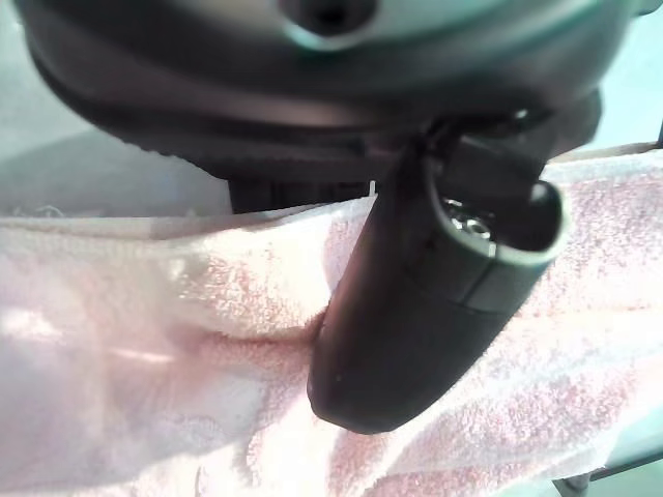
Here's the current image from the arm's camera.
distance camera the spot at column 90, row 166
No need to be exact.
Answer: Approximately 5 in.
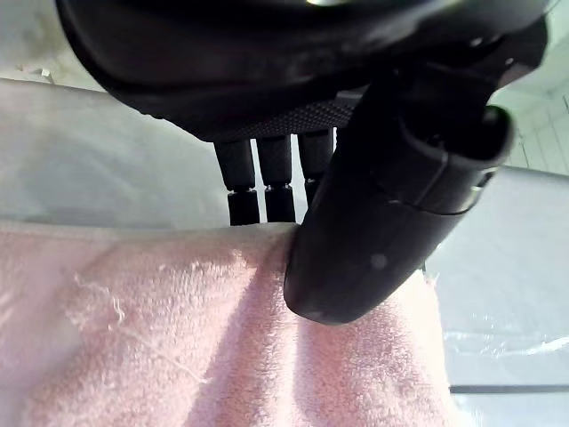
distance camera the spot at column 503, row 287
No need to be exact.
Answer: Approximately 11 in.
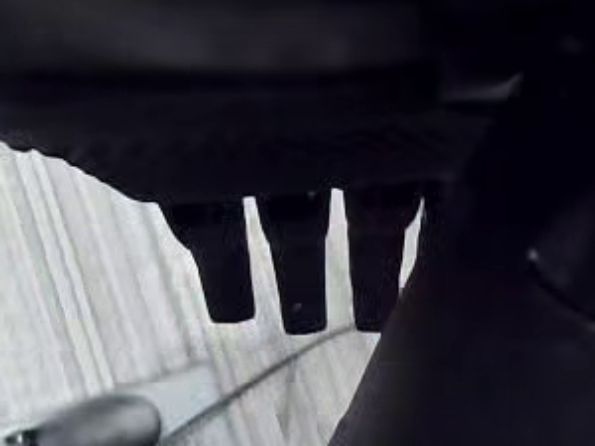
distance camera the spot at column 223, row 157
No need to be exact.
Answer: Approximately 3 in.
